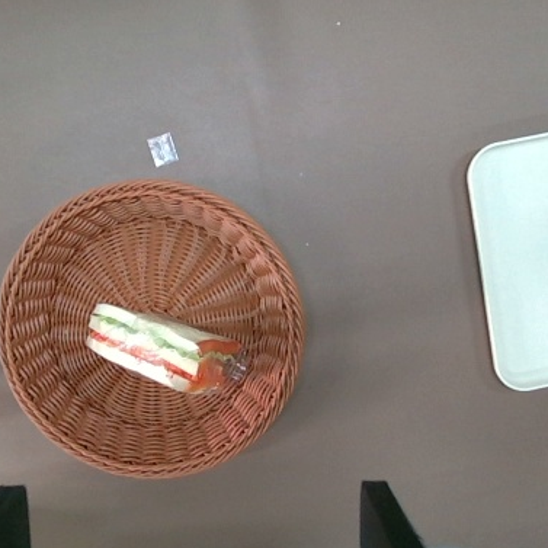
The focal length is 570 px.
From fingertips to the round reddish-brown wicker basket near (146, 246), what's the distance (inches)? Roughly is fine. Digits only. Answer: 17
